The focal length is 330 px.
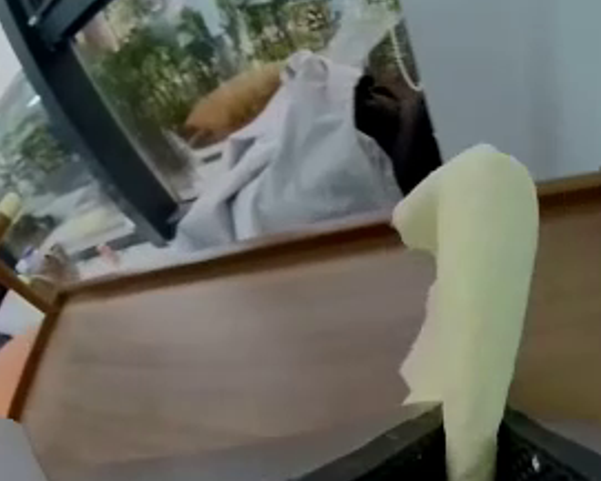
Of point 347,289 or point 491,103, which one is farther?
point 491,103

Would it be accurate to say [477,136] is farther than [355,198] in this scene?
No

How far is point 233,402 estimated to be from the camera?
0.688 ft

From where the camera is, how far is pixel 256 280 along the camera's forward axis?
0.266m

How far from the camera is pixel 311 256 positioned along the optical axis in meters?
0.249

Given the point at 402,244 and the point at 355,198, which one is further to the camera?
the point at 355,198

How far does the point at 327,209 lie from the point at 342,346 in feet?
0.845

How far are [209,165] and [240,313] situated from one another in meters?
1.113

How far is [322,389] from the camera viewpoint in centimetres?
17.9

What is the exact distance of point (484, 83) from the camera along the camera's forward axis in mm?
268

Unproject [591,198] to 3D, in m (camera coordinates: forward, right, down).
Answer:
(0.140, 0.161, -0.026)

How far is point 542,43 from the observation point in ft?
0.727

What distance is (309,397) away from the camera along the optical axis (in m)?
0.181

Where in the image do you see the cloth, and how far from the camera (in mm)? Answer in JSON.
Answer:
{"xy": [473, 271], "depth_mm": 78}

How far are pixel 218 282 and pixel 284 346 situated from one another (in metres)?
0.102

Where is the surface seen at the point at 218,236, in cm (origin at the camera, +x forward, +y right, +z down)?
(70.2, -15.9, -0.8)

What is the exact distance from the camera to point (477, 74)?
0.265 metres

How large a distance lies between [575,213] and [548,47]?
0.196 m
